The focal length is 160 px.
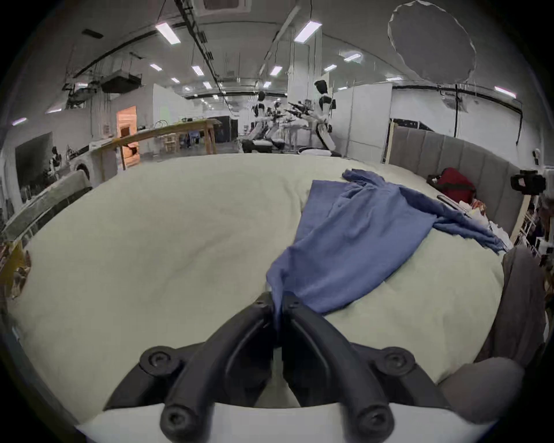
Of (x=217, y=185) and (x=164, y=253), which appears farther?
(x=217, y=185)

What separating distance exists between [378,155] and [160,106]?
7.651 m

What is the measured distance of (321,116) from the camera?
6.720 ft

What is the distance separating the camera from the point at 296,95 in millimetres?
4601

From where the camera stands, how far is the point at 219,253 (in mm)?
181

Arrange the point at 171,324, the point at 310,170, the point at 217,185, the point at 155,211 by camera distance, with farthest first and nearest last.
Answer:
the point at 310,170, the point at 217,185, the point at 155,211, the point at 171,324

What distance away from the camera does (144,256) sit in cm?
16.3

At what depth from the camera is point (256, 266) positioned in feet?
0.548

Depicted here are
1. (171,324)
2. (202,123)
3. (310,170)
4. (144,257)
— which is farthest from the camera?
(202,123)

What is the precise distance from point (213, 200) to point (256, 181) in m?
0.148

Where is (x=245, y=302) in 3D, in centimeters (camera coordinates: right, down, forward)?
(-2.7, 7.0, 13.0)

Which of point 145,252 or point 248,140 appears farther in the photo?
point 248,140

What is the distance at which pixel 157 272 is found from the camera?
0.481 feet

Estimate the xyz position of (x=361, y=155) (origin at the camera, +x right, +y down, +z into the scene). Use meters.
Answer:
(1.657, -1.326, 2.802)

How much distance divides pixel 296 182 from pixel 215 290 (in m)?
0.355

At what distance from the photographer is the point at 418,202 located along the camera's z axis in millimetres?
293

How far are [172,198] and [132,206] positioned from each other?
11.2 centimetres

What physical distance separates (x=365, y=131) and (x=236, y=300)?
11.292ft

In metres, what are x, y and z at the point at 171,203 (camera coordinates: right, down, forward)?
(-0.225, -0.040, 0.301)

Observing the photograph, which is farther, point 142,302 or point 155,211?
point 155,211

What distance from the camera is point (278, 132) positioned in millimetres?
4595

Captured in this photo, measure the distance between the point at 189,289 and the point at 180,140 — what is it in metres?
6.989

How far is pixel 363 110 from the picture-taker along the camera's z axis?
2387 mm
